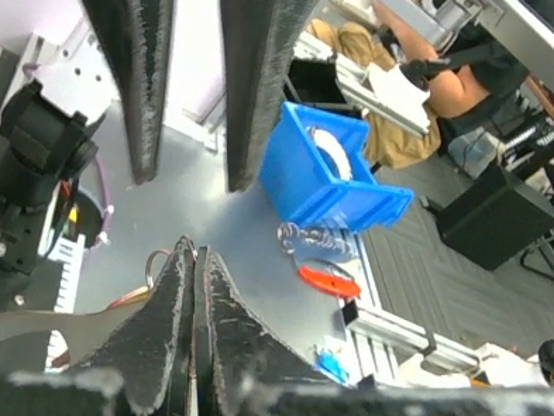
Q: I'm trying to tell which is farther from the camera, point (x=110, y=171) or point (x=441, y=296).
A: point (x=441, y=296)
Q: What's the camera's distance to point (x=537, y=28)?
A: approx. 85.3 centimetres
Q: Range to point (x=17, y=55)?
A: approx. 77.5 centimetres
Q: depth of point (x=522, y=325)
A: approx. 322.0 centimetres
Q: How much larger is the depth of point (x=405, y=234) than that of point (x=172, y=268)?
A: approx. 291.9 centimetres
